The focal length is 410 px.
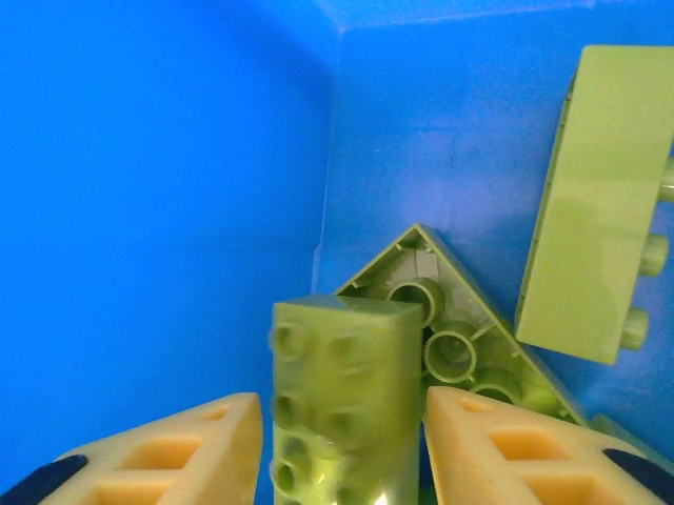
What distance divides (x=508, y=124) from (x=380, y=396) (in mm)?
85

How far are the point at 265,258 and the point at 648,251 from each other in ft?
0.301

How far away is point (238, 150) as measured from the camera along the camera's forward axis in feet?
0.341

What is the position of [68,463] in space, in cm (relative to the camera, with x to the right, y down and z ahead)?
(-4.1, 3.2, 6.2)

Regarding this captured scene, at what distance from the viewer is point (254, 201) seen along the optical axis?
11.2 centimetres

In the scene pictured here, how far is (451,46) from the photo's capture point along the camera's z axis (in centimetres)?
12.3

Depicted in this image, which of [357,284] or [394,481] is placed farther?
[357,284]

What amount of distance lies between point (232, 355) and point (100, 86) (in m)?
0.071

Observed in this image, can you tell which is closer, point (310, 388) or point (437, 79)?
point (310, 388)

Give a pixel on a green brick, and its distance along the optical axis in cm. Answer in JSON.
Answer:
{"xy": [342, 400], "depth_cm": 8.1}

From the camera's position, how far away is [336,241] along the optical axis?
14.0 cm

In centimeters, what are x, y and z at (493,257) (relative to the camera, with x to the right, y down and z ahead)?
(4.5, 0.1, 12.0)

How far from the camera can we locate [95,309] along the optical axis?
0.248 ft

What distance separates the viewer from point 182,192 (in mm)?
90

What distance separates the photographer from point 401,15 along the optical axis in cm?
12.4

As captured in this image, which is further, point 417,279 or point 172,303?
point 417,279

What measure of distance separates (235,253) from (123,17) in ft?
0.184

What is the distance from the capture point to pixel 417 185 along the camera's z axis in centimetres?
12.9
